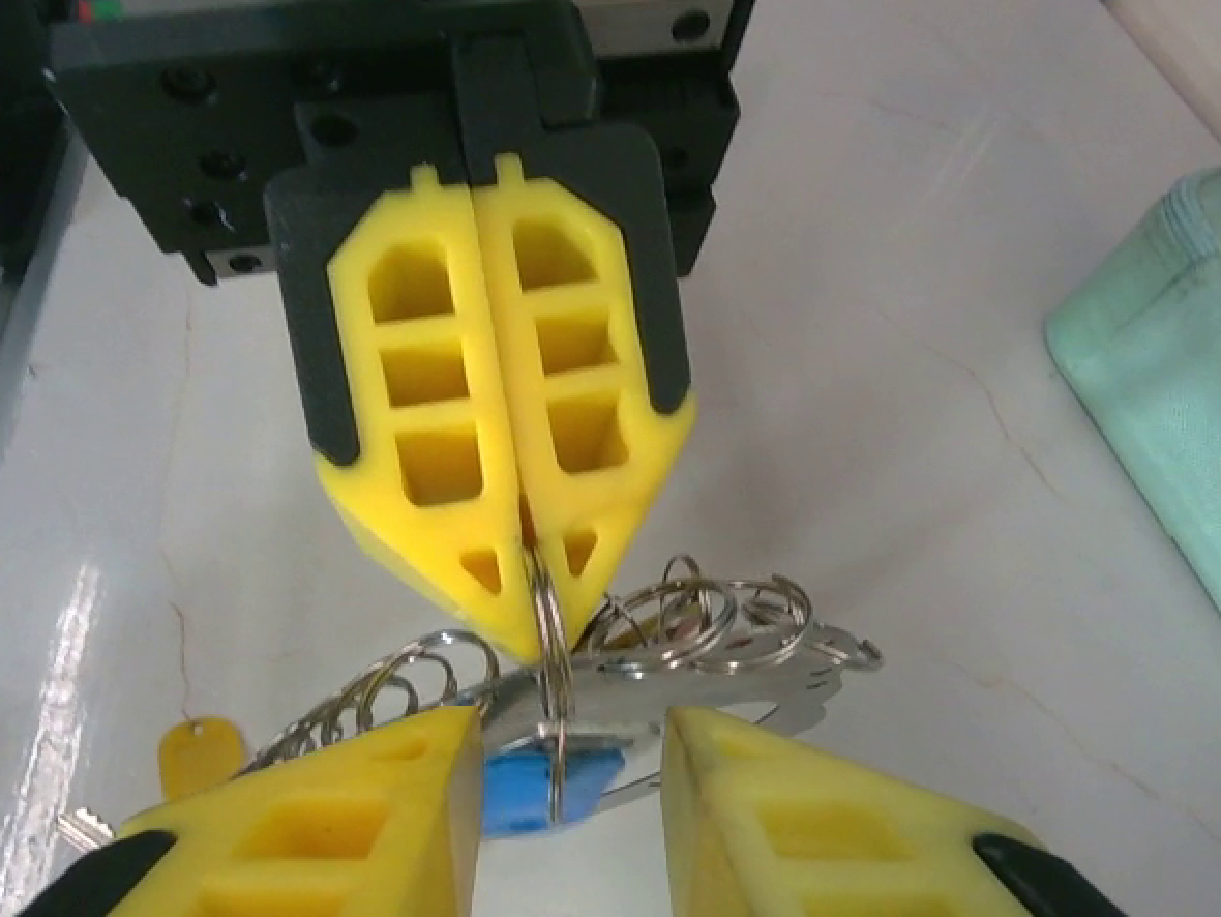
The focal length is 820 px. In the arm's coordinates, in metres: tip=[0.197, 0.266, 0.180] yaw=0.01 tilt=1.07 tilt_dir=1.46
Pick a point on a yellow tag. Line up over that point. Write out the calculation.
Yellow tag: at (201, 756)
Where the gripper would land: (452, 893)
Error right in the image ≈ -0.077 m
Error up in the image ≈ 0.034 m
Image right, in the arm's axes = (cos(yaw), sin(yaw)) = (cos(0.01), sin(0.01)) = (1.000, 0.010)
Image up, in the arm's axes = (-sin(yaw), cos(yaw)) = (-0.010, 1.000)
Move = error right × image right + error up × image up = -0.077 × (1.000, 0.010) + 0.034 × (-0.010, 1.000) = (-0.077, 0.033) m
Target = tip + move = (0.197, 0.266) + (-0.077, 0.033) = (0.120, 0.299) m
Distance to move = √((-0.077)² + 0.033²) = 0.084 m
Already lined up (within 0.02 m)? 0.084 ≥ 0.02, so no
